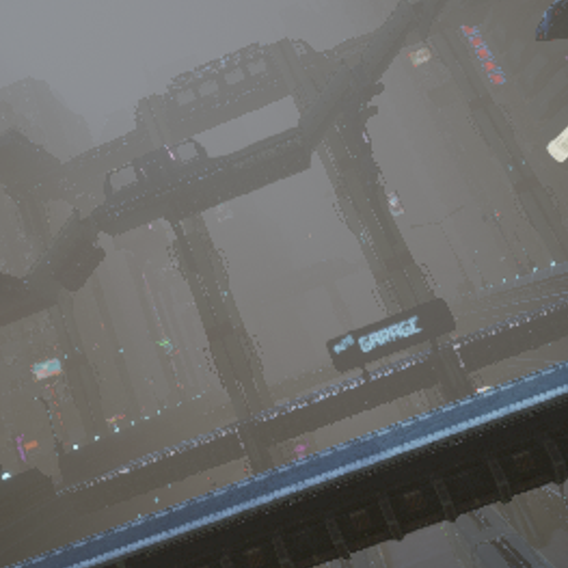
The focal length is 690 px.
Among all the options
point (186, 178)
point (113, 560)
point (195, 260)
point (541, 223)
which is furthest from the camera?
point (541, 223)

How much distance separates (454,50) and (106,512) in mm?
53108

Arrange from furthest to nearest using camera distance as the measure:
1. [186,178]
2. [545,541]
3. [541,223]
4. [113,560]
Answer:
[541,223]
[186,178]
[545,541]
[113,560]

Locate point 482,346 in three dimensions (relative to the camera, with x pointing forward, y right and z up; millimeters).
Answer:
(47954, 12056, -3206)

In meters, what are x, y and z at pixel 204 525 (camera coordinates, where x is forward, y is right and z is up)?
(17.26, -2.01, -5.30)

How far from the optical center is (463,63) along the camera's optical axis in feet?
230

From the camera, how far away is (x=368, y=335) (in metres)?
45.8

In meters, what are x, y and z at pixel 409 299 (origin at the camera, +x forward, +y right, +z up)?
(58.09, 9.37, -0.43)

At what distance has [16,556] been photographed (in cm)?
3896

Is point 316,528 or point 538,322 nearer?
point 316,528

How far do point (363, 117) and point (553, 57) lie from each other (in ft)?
79.9

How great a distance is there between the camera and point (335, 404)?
160 ft

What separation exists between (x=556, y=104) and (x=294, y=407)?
47738 mm

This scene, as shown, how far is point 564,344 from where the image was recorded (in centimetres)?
6914

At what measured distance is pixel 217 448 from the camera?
160 ft

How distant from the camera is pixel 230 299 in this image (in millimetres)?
69485

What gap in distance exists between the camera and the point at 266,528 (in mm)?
18078

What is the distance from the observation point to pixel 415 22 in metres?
57.3

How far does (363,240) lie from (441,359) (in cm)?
2292

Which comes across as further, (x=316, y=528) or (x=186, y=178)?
(x=186, y=178)

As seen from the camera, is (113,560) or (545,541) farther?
(545,541)

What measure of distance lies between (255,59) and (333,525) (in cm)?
6256

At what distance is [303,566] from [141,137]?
61.0m
